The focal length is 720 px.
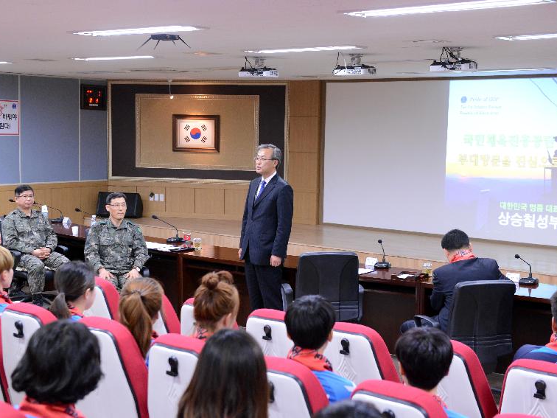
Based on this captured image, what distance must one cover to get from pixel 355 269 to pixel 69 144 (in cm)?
839

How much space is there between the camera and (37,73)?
11.5 metres

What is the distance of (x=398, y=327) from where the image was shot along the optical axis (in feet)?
19.2

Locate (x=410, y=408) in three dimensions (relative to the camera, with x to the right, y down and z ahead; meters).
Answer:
(0.38, 0.57, 2.06)

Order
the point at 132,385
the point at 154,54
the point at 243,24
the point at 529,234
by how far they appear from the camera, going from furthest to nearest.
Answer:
the point at 529,234 > the point at 154,54 > the point at 243,24 > the point at 132,385

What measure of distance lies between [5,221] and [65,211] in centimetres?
569

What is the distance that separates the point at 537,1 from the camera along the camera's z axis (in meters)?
4.49

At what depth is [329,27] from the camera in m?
5.89

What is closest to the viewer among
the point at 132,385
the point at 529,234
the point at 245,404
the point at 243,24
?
the point at 245,404

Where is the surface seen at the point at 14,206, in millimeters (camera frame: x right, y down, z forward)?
(-4239, -35, 11552)

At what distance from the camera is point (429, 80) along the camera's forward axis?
11166mm

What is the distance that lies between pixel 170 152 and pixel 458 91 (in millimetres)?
4997

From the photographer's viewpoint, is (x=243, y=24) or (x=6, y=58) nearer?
(x=243, y=24)

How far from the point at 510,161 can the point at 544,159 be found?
0.49m

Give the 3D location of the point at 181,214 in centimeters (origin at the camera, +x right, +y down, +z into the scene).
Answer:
(-170, 9, 1270)

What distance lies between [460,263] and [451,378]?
2.04 metres

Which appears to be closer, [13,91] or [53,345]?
[53,345]

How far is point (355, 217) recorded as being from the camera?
39.3 feet

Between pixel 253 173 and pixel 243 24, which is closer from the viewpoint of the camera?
pixel 243 24

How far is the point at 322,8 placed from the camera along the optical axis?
16.1 feet

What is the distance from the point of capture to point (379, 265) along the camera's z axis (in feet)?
19.7

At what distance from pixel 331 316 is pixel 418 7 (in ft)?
9.17

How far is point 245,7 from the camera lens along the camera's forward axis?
15.9 feet
